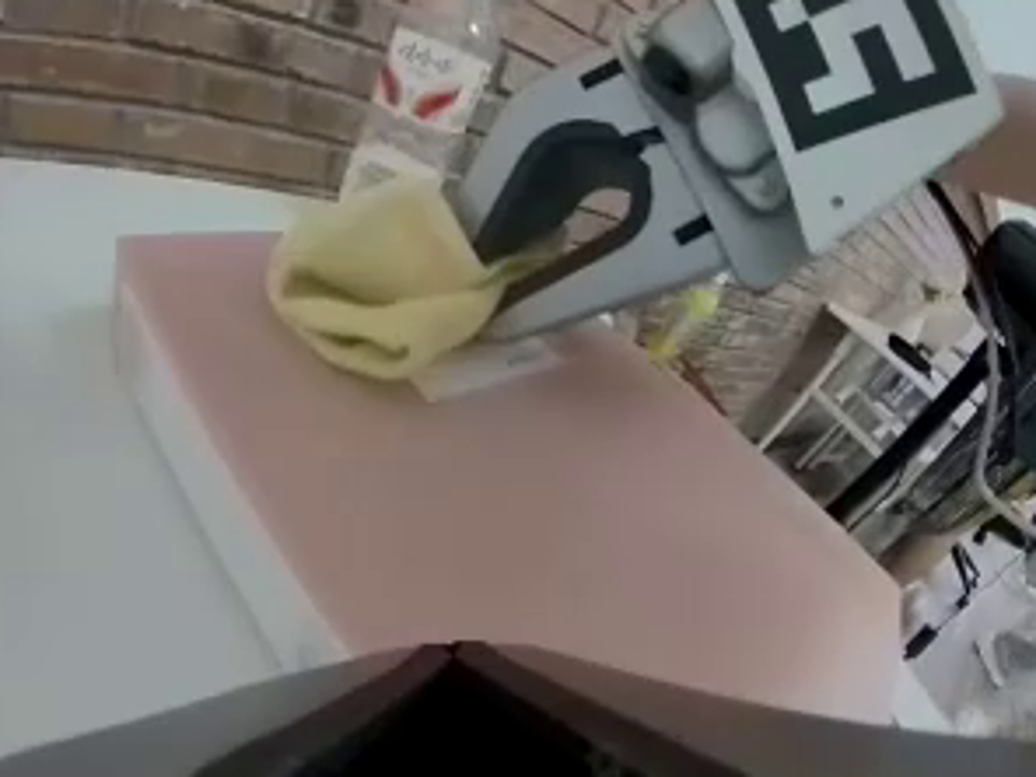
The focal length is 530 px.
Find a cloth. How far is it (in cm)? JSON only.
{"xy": [379, 285], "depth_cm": 18.3}
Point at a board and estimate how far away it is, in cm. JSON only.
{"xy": [561, 491], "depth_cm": 17.1}
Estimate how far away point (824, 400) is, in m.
1.558
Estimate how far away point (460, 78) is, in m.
0.302
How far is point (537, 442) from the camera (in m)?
0.186
